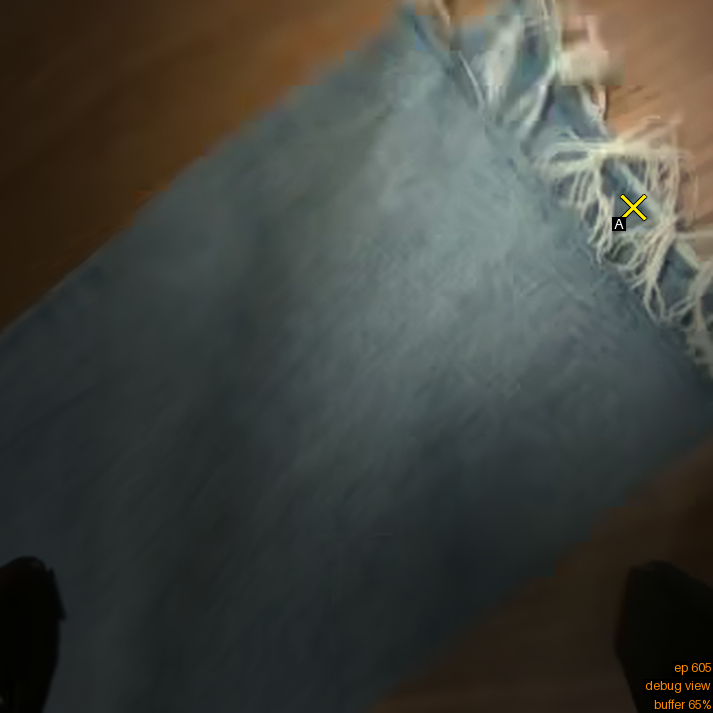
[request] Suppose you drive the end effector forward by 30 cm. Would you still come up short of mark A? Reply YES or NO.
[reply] NO
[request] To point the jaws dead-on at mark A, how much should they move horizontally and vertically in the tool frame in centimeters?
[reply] Right 7.4 cm, up 2.6 cm
